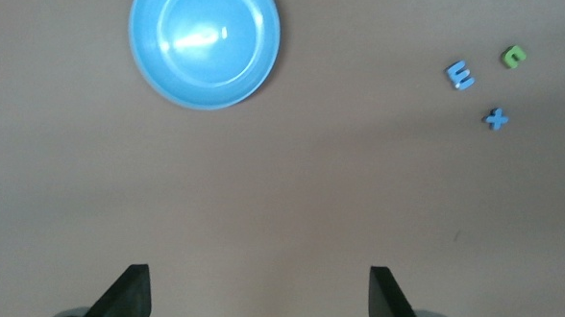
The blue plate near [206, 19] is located 0.42 metres from the end effector's fingertips.
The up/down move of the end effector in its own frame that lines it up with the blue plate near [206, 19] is 0.20 metres up.
